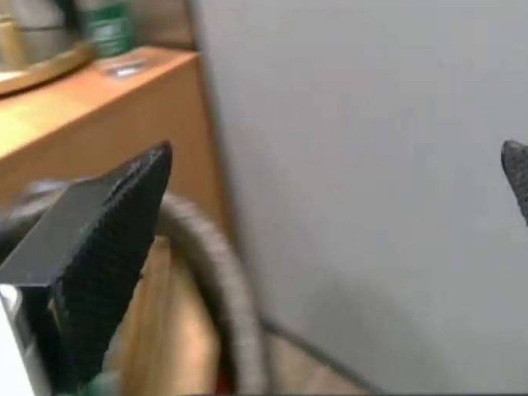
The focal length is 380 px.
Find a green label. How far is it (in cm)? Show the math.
Position in the image: (110, 34)
Edges: (88, 36), (131, 25)
Size in the image = √((131 − 88)² + (36 − 25)²) = 44 px
Physical size ≈ 6.4 cm
Depth = focal length × physical size ÷ size in the image = 380 × 6.4 ÷ 44 = 55.3 cm
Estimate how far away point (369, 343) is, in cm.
54.3
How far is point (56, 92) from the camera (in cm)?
53.2
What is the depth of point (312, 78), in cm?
42.1
